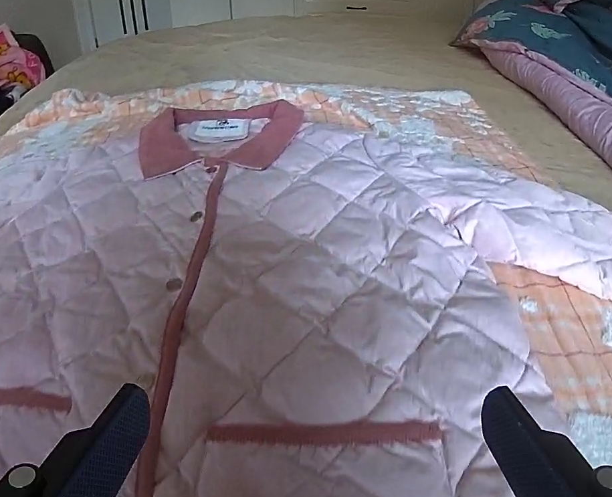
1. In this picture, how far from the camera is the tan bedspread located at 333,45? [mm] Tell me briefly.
The camera sees the tan bedspread located at 333,45 at a depth of 1059 mm.
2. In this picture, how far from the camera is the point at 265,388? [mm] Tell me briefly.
The camera sees the point at 265,388 at a depth of 231 mm.
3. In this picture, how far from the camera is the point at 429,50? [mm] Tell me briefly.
The camera sees the point at 429,50 at a depth of 1059 mm.
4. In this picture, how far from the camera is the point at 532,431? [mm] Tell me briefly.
The camera sees the point at 532,431 at a depth of 77 mm.
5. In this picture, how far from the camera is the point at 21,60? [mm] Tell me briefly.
The camera sees the point at 21,60 at a depth of 1659 mm.
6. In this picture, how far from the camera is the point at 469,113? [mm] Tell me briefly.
The camera sees the point at 469,113 at a depth of 645 mm.
